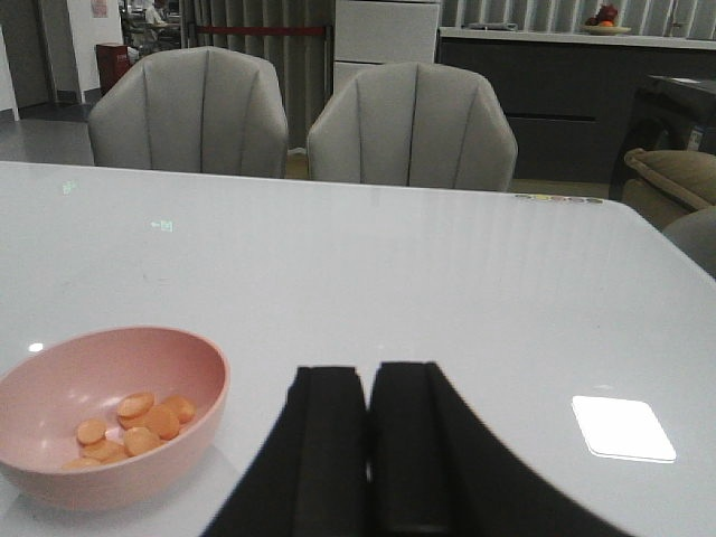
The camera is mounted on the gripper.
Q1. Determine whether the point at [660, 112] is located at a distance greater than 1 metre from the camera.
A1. yes

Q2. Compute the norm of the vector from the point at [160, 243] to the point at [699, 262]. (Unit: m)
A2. My estimate is 0.697 metres.

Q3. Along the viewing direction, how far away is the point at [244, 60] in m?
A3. 1.379 metres or so.

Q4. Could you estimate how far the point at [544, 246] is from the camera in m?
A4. Its depth is about 0.704 metres.

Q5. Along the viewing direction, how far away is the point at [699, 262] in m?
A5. It's about 0.739 metres away.

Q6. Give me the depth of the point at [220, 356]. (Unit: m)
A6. About 0.361 metres.

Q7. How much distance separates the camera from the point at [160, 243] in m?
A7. Somewhere near 0.665 metres.

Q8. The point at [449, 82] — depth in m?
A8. Depth: 1.302 metres.

